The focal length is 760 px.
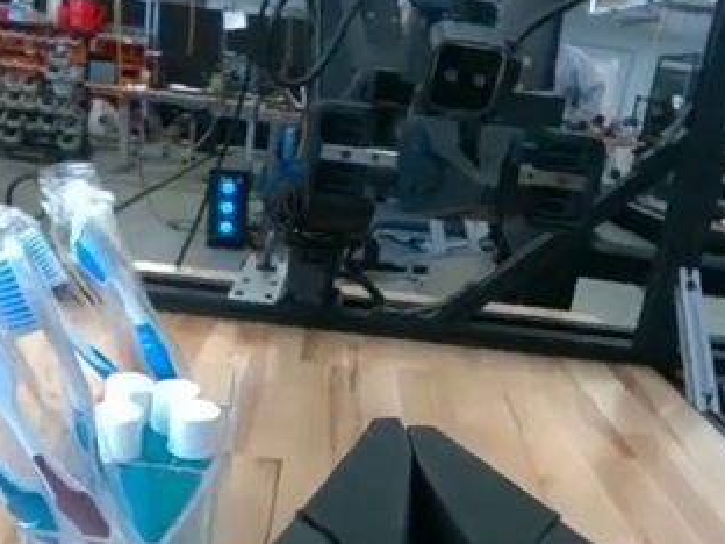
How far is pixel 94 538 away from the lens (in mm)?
265

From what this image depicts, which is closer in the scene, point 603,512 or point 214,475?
point 214,475

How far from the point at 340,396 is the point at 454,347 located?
7.10 inches

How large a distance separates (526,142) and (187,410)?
28.3cm

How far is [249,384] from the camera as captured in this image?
597 mm

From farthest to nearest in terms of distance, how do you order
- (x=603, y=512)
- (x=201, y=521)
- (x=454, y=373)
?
(x=454, y=373) → (x=603, y=512) → (x=201, y=521)

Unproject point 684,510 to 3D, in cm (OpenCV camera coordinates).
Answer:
(21.2, 15.8, 49.3)

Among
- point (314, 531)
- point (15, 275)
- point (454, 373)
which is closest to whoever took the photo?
point (314, 531)

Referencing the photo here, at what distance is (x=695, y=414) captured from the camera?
2.132 feet

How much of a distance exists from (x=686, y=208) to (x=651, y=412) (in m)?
0.21

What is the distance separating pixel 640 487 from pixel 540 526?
493 mm

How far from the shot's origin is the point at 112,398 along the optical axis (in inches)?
13.37

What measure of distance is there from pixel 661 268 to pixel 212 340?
1.436 feet

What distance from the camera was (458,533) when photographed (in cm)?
7.4

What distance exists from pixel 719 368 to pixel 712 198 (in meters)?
0.17

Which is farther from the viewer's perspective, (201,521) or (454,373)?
(454,373)

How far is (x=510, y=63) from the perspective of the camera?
489 mm

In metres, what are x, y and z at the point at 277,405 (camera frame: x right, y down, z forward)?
(-0.065, 0.102, 0.566)

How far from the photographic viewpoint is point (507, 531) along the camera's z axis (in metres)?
0.07

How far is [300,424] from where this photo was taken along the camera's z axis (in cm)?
54.1

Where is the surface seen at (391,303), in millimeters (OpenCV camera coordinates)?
(29, 34, 784)

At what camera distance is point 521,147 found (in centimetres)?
49.3

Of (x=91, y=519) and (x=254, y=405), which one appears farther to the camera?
(x=254, y=405)
